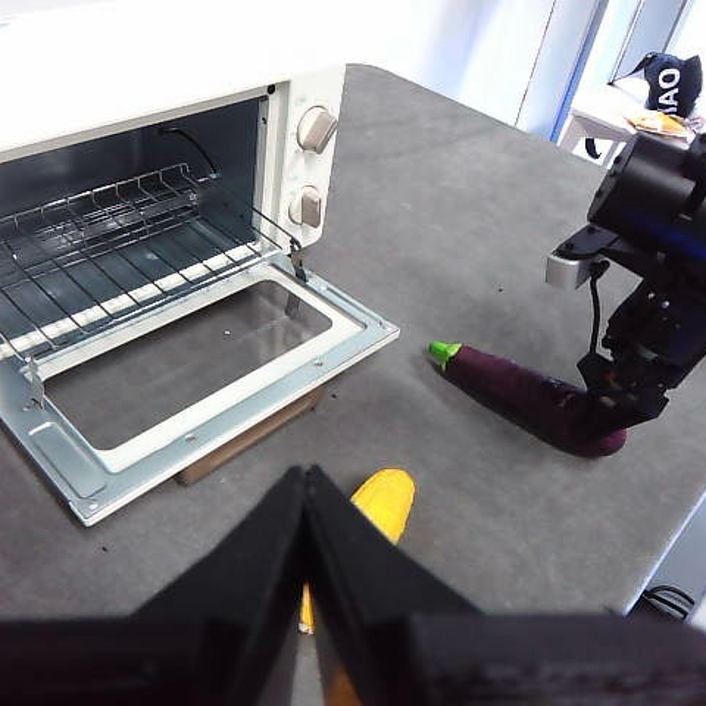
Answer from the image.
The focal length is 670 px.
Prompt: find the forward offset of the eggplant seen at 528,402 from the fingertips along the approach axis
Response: Something like 381 mm.

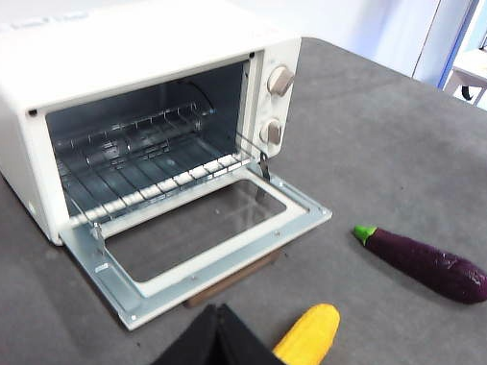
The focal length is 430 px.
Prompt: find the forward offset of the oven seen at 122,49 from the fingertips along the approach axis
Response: Something like 414 mm.

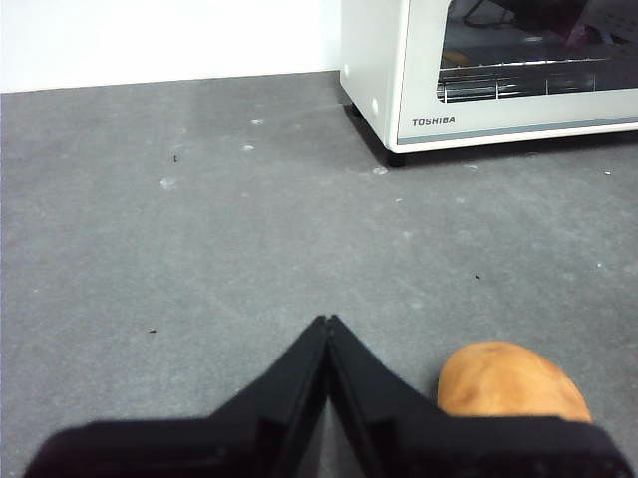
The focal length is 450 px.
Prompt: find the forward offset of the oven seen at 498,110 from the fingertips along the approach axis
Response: Something like 330 mm.

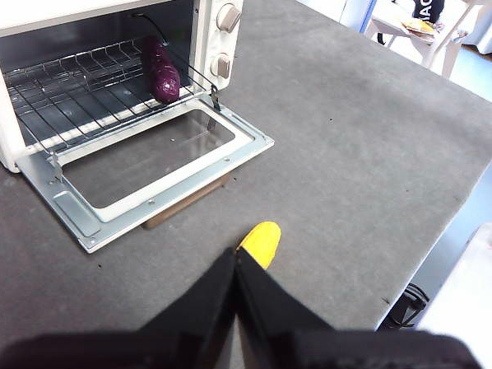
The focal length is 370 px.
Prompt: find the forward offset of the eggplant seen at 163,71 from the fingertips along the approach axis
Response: Something like 385 mm.

